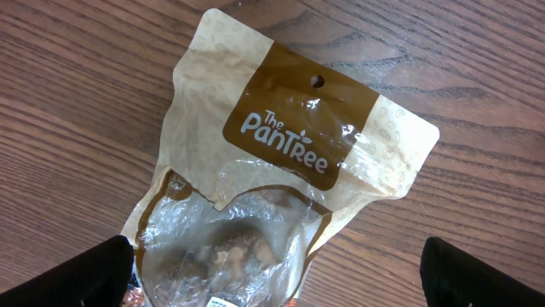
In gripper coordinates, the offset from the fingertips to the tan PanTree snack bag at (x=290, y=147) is 1.1 cm right, 0.8 cm up and 6.9 cm forward.
